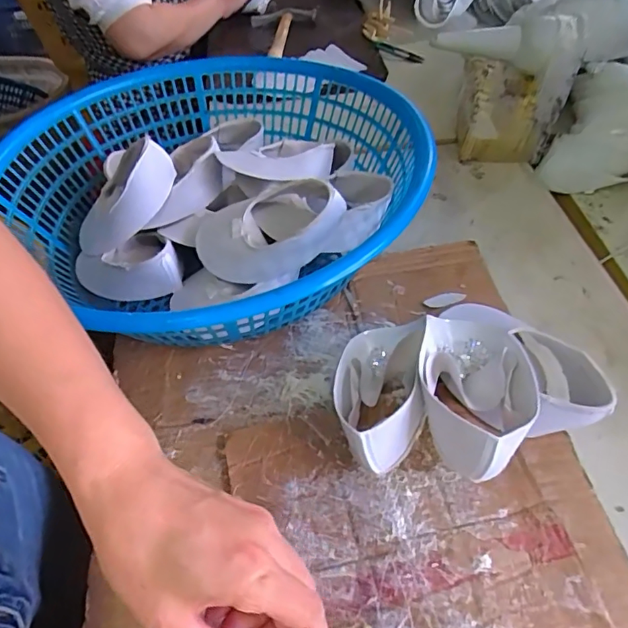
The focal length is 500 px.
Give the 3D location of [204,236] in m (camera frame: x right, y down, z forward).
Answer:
(-0.123, -0.088, 0.554)

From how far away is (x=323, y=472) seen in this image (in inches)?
17.96

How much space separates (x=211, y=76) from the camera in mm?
754

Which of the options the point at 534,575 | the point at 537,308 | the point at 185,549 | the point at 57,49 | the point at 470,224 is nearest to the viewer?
the point at 185,549

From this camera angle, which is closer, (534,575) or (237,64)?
(534,575)

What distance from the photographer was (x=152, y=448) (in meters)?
0.27

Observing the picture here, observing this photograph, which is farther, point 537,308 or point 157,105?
point 157,105

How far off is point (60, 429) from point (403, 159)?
48.6 cm

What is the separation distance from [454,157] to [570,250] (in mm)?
243

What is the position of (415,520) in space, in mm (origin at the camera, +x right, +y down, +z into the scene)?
(84, 172, 426)

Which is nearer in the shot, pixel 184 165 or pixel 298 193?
pixel 298 193

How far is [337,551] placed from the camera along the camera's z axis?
16.45 inches

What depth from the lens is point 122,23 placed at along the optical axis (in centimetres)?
84.0

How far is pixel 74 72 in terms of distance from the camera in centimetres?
156.1

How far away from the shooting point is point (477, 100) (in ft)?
2.24

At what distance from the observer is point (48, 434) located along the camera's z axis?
0.25 m

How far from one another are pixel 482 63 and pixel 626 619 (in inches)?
25.40

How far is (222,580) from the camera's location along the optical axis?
0.23 m

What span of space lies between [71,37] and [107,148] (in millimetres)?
463

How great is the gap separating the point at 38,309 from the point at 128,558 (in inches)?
5.59

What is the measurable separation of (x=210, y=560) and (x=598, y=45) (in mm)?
842

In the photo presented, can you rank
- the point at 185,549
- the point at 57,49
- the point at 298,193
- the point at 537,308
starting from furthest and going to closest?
the point at 57,49
the point at 537,308
the point at 298,193
the point at 185,549

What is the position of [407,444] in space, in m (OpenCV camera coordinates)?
(0.081, 0.113, 0.442)
